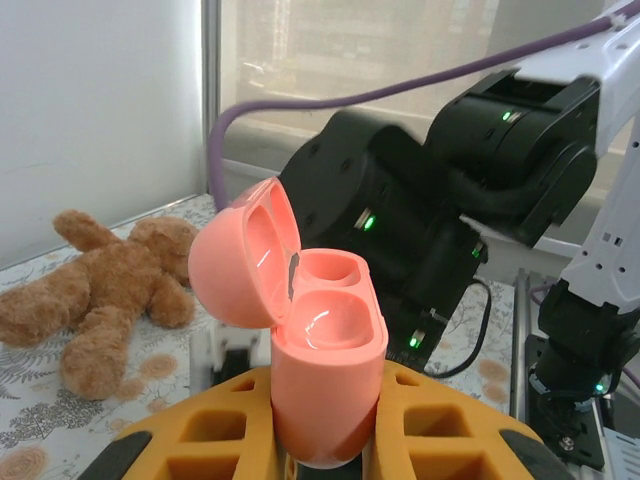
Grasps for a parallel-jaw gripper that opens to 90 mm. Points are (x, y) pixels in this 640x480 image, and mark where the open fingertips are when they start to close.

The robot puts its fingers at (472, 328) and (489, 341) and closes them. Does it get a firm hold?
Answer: Yes

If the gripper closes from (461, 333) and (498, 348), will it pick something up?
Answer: Yes

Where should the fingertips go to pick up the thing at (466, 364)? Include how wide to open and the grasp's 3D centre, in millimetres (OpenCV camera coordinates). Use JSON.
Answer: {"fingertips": [[470, 330], [491, 339]], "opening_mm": 30, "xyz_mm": [234, 135, 555]}

